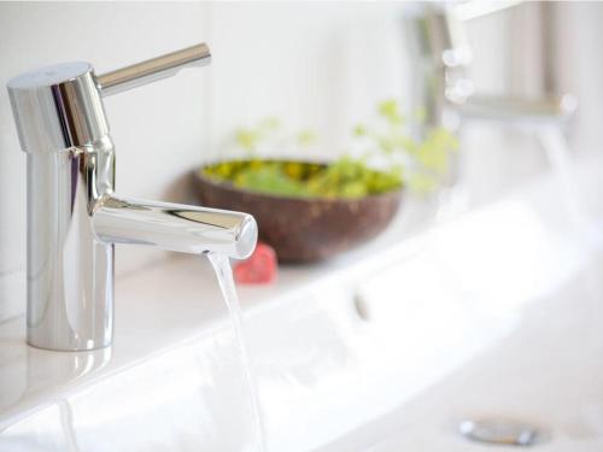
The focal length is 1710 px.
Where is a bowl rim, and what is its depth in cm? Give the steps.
Location: (277, 197)
Opposite edges: (193, 172), (400, 194)
Apparent span = √((400 - 193)² + (194 - 172)²) = 208 px
Actual span ≈ 13.2 cm
Distance from the camera = focal length · actual span / apparent span = 1710 · 13.2 / 208 = 108.5 cm
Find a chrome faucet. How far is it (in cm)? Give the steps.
Location: (92, 199)
Opposite edges: (89, 64), (99, 346)
Apparent span = √((99 - 89)² + (346 - 64)²) = 282 px
Actual span ≈ 14.6 cm
Distance from the camera = focal length · actual span / apparent span = 1710 · 14.6 / 282 = 88.5 cm
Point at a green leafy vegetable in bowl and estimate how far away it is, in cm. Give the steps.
Location: (349, 170)
Opposite edges: (202, 170), (455, 148)
Apparent span = √((455 - 202)² + (170 - 148)²) = 254 px
Actual span ≈ 17.1 cm
Distance from the camera = focal length · actual span / apparent span = 1710 · 17.1 / 254 = 115.1 cm
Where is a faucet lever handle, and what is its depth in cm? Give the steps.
Location: (153, 69)
Opposite edges: (99, 87), (209, 51)
Apparent span = √((209 - 99)² + (87 - 51)²) = 116 px
Actual span ≈ 6.0 cm
Distance from the camera = focal length · actual span / apparent span = 1710 · 6.0 / 116 = 88.4 cm
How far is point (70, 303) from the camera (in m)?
0.901
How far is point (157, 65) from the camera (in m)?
0.896
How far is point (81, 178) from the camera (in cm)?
88.3
